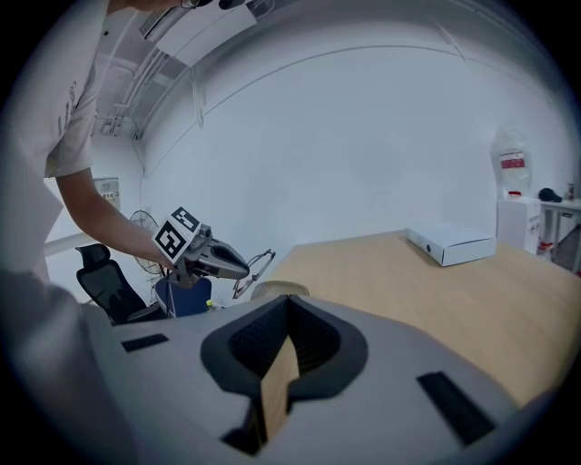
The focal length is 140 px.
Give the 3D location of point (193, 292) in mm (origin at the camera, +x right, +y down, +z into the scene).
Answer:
(-568, 370, 657)

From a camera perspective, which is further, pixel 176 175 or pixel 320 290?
pixel 176 175

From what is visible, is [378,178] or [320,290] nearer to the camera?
[320,290]

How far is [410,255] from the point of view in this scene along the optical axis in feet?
1.32

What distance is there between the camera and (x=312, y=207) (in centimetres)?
85.5

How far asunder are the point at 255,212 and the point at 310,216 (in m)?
0.41

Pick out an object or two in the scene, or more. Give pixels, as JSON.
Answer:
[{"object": "flat white box", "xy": [451, 244]}, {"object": "glasses case", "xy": [279, 291]}]

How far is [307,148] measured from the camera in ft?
2.58

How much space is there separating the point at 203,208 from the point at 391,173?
1.51m

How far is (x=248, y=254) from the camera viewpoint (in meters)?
1.10

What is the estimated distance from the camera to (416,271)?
314mm

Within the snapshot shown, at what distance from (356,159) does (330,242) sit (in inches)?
20.47

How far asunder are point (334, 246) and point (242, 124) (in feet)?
3.62

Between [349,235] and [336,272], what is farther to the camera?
[349,235]

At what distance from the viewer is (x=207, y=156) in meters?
1.04

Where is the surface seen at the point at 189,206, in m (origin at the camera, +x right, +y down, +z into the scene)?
(-1.079, -0.238, 1.243)

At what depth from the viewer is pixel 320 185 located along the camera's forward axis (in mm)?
811

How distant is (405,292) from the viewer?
0.837 ft
